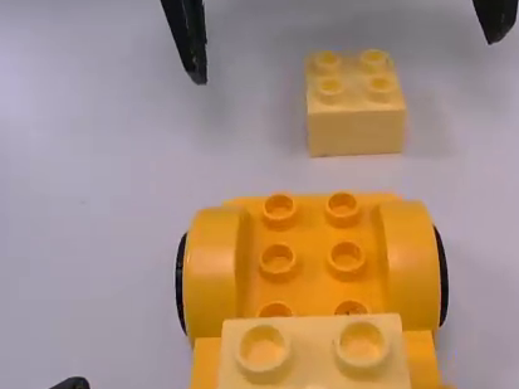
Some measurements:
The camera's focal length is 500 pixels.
Edge to edge, the pale-topped yellow block seen at 355,100 spans 1.3 inches.
The pale-topped yellow block seen at 355,100 lies at roughly 6.4 inches from the camera.
